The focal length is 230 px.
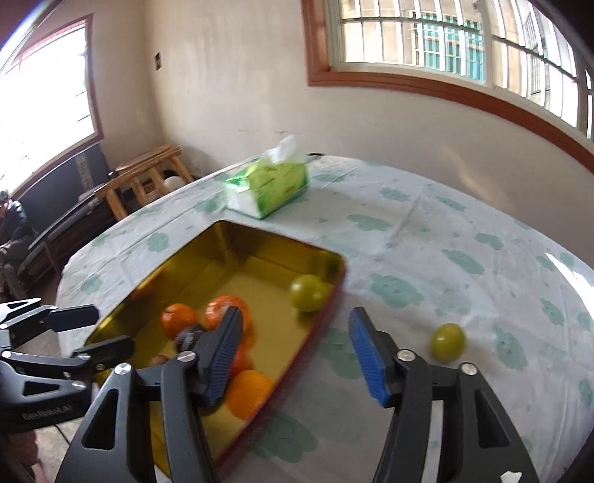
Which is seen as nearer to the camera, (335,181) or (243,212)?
(243,212)

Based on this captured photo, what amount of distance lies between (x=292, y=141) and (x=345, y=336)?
0.320 metres

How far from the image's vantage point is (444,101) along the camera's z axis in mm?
540

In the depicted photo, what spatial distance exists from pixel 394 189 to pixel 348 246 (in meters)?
0.217

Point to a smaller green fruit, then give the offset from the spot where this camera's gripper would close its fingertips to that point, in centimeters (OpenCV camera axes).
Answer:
(447, 342), offset (13.0, 4.1, 2.5)

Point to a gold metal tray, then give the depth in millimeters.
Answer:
[237, 245], 296 millimeters

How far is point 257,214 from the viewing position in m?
0.362

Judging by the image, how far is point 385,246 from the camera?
0.293 m

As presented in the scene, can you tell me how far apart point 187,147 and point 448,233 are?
216.6 centimetres

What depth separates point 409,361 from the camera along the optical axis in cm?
6.9

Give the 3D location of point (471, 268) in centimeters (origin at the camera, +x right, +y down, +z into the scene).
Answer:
(24.4, 2.2, 24.8)

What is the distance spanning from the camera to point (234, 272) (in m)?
0.273

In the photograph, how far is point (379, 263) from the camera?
0.270 metres

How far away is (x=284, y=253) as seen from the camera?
25.8 centimetres

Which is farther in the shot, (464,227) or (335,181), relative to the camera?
(335,181)

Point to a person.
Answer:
[10, 223]

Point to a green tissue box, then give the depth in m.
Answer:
(269, 185), 0.355 m

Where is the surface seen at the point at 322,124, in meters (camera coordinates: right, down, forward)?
(0.122, -0.582, 0.919)

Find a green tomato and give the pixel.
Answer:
[308, 292]

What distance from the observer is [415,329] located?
7.76 inches

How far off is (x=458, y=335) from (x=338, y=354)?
111mm

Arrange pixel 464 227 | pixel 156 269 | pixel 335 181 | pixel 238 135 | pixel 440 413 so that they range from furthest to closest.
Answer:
1. pixel 238 135
2. pixel 335 181
3. pixel 464 227
4. pixel 156 269
5. pixel 440 413
